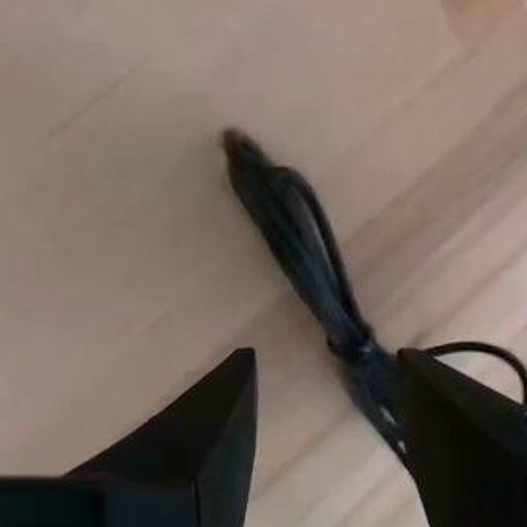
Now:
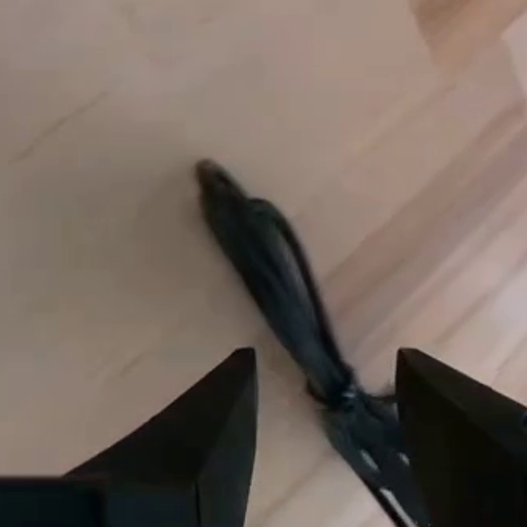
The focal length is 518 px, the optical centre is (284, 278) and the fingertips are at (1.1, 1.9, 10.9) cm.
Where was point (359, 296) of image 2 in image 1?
[382, 257]
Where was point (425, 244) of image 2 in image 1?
[449, 207]
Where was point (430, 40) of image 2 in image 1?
[450, 8]
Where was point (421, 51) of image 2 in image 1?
[440, 19]
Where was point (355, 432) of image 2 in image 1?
[374, 387]
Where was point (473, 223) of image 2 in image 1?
[497, 187]
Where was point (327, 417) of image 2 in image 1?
[346, 373]
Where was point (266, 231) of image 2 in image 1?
[290, 198]
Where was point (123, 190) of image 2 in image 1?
[154, 157]
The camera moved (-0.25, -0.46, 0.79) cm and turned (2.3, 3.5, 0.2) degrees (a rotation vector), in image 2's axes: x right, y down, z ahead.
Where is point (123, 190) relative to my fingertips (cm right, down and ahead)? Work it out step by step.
Same point in image 1: (154, 157)
Lens distortion: small
Without the rotation = (154, 157) rotated by (-2.3, -3.5, -0.2) degrees = (121, 177)
Shift in y = 177 − 190 = -13 px
Pixels from centre = 177 − 278 = -101 px
Depth = (focal length × move down − pixels from centre × move ahead) ÷ shift = (518 × (-0.46) − (-101) × 0.79) ÷ (-13) = (-238.28 − (-79.79)) ÷ (-13) = -158.49 ÷ (-13) = 12.2 cm
Right of the camera = (x − centre x) × depth ÷ focal length = (123 − 284) × 12.2 ÷ 518 = -3.8 cm
Down from the camera = (y − centre y) × depth ÷ focal length = (190 − 278) × 12.2 ÷ 518 = -2.1 cm
From the fingertips = (right, down, depth) − fingertips = (-3.8, -2.1, 12.2) − (1.1, 1.9, 10.9) = (-4.9, -4.0, 1.3) cm
If I closed now, would that point be between the fingertips? no
